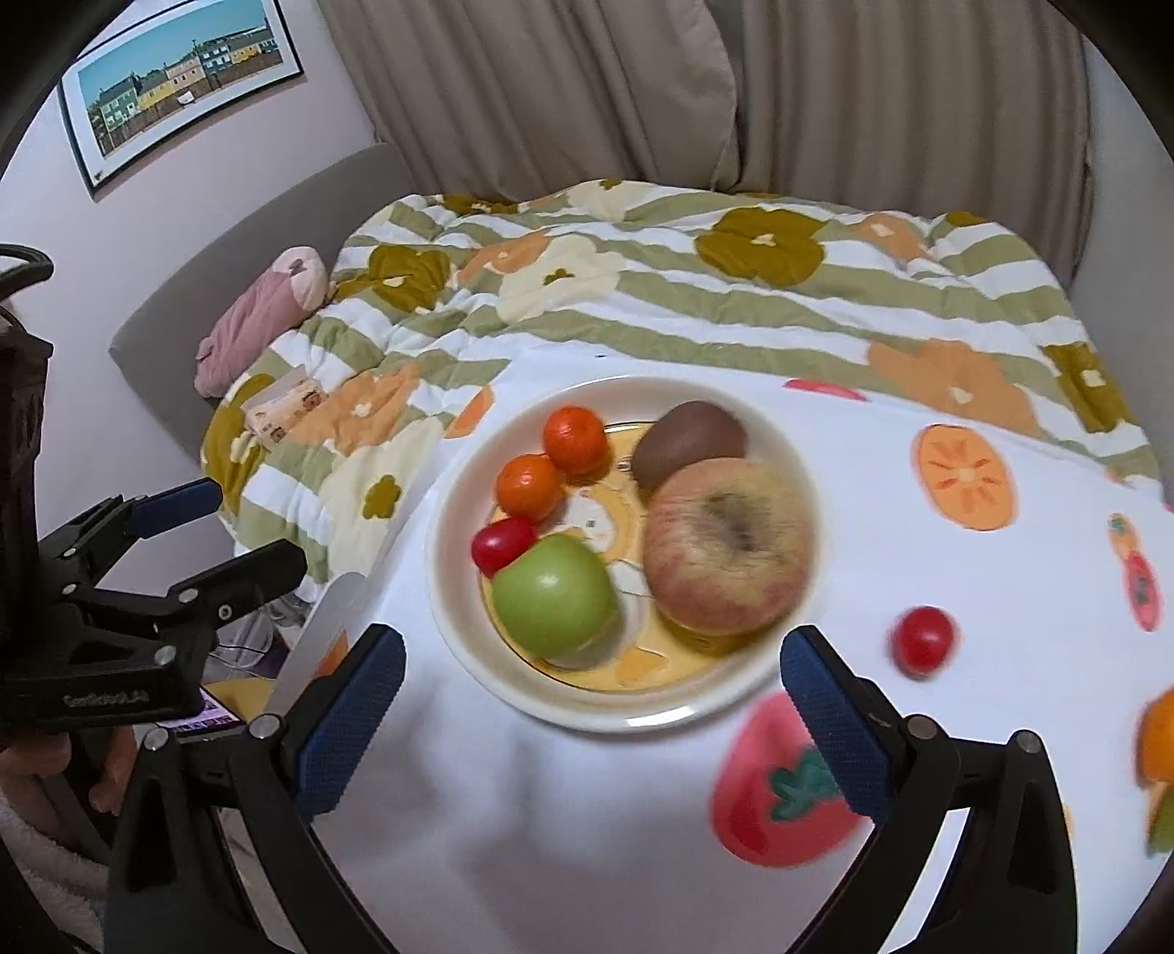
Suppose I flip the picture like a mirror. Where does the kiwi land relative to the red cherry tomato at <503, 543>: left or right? Left
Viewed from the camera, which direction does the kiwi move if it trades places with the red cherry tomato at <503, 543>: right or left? Left
